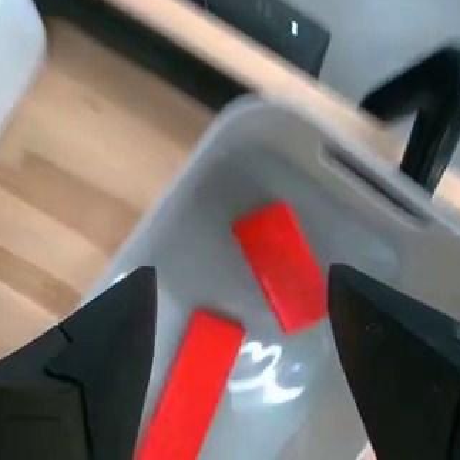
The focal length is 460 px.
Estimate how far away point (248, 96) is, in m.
0.244
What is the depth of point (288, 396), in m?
0.258
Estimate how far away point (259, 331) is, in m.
0.257
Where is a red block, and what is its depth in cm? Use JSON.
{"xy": [212, 339], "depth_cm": 23.9}
